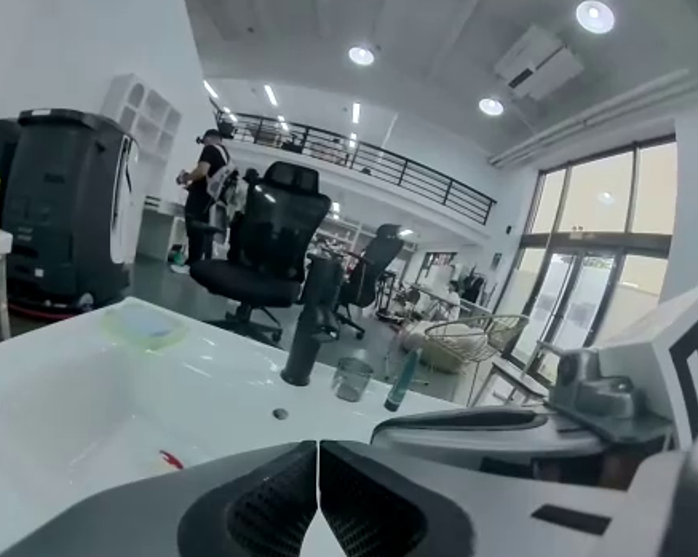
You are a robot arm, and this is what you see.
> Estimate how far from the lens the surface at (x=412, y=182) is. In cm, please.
616.2 cm
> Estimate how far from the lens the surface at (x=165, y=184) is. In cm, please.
253.7 cm
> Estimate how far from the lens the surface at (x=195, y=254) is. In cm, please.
238.2 cm
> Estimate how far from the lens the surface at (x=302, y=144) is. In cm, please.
611.3 cm
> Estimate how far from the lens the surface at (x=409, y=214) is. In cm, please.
626.8 cm
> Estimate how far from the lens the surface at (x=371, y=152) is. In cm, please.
611.4 cm
